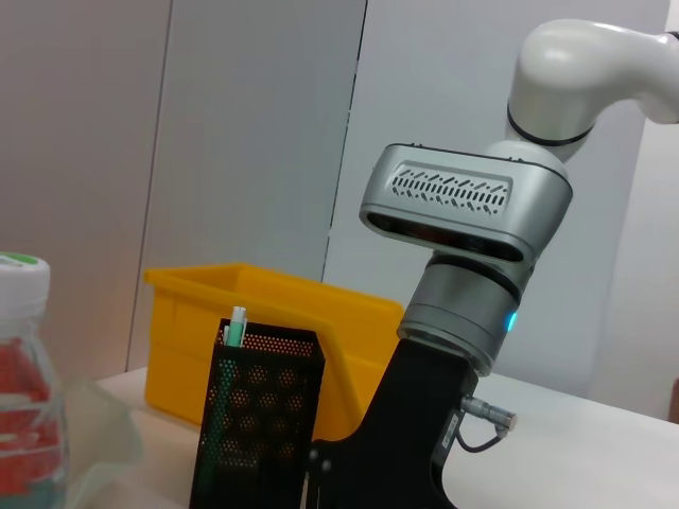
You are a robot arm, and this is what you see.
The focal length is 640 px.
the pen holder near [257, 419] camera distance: 41.3cm
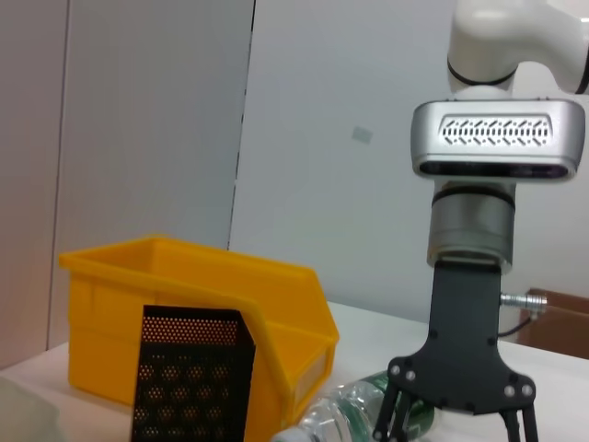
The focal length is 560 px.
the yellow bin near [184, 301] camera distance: 43.3cm
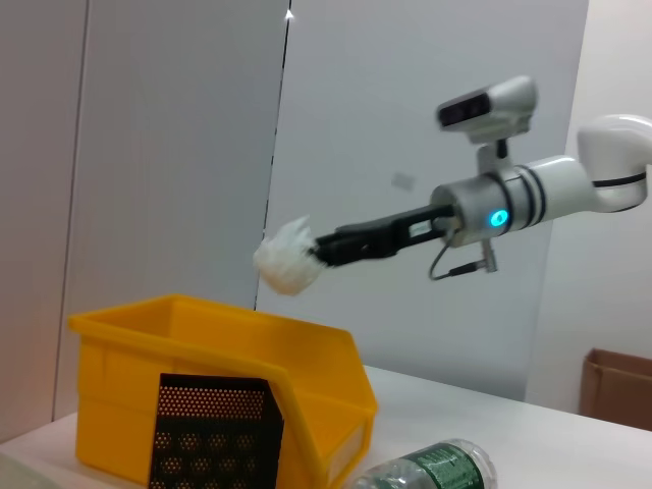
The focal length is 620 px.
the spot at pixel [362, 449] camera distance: 51.1cm
